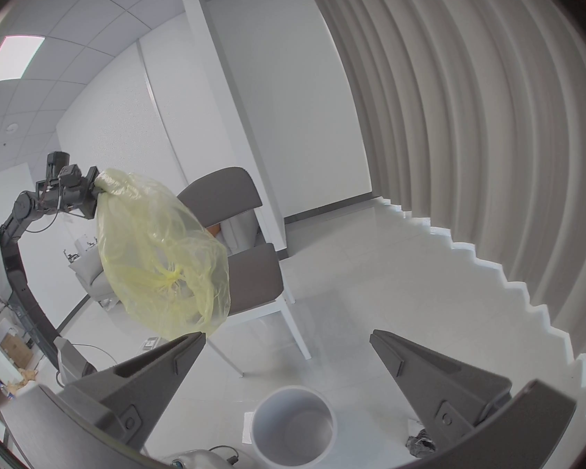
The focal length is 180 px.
<question>depth of the spot at column 375, row 242 relative to the spot at column 235, row 136, how much more
In feet, please.</question>
<answer>0.7</answer>
<question>need distance the spot at column 308, row 191 to the spot at column 251, row 342
In feet, please.</question>
<answer>5.5</answer>
<question>How far is the spot at column 277, row 88 from me, looking through this camera? In feet, please.</question>
<answer>5.2</answer>
<question>Determine the distance from the spot at column 277, row 88 to the spot at column 375, row 242. In feet, please.</question>
<answer>5.9</answer>
<question>what depth is the spot at column 436, row 298 at
In feet, please.</question>
<answer>2.4</answer>
<question>Less than 2 feet between the lens and the spot at column 251, row 342? Reply YES or NO.</question>
<answer>NO</answer>
